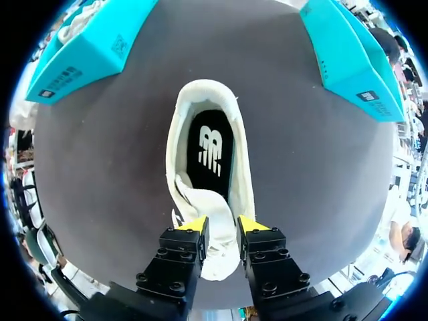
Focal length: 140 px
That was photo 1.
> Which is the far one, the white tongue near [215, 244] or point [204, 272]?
point [204, 272]
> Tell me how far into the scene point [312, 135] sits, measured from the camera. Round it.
~22 cm
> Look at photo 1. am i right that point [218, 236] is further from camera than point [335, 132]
no
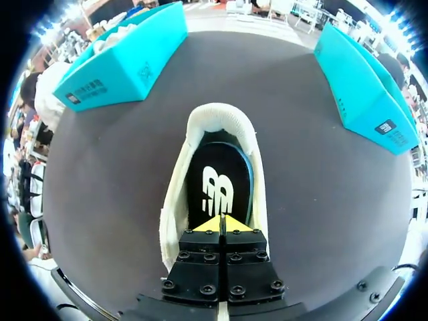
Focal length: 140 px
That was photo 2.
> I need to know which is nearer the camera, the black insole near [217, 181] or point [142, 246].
the black insole near [217, 181]
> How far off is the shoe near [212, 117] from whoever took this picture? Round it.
~8 cm
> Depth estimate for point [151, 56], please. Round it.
~19 cm
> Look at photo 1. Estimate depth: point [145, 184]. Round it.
~20 cm
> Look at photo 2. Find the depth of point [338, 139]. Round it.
~20 cm
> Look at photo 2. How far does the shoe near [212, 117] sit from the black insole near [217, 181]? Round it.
~5 cm
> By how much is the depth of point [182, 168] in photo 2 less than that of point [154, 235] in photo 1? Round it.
11 cm
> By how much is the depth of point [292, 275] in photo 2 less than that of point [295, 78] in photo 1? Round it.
6 cm
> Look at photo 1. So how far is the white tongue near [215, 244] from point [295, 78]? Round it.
~30 cm
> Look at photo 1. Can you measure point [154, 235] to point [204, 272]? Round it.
~12 cm
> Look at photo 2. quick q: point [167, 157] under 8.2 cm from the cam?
no
